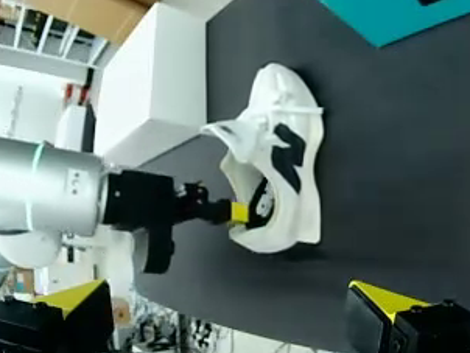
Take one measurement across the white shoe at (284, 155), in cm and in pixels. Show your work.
True size ≈ 14.0 cm
Endpoints: (223, 172), (318, 146)
Size in pixels = sqrt((318 - 223)^2 + (172 - 146)^2) = 98 px
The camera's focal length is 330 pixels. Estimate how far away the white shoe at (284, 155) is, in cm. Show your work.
Distance from the camera = focal length * true size / size in pixels = 330 * 14.0 / 98 = 47.1 cm
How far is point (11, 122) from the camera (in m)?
3.917
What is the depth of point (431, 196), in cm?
33.0
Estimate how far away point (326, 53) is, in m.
0.479
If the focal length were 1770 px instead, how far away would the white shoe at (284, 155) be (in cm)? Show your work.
Distance from the camera = focal length * true size / size in pixels = 1770 * 14.0 / 98 = 252.9 cm
